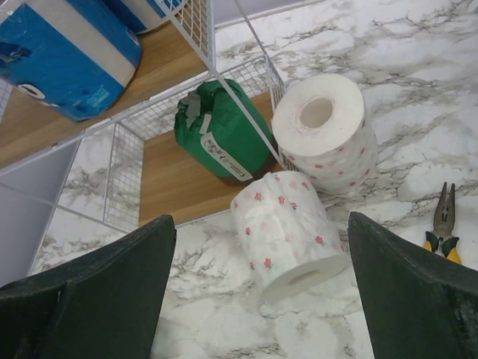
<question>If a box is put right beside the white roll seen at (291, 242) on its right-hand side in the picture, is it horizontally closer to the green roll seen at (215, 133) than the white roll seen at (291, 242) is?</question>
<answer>no</answer>
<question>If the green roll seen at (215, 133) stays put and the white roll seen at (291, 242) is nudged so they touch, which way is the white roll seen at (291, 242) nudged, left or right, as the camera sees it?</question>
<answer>left</answer>
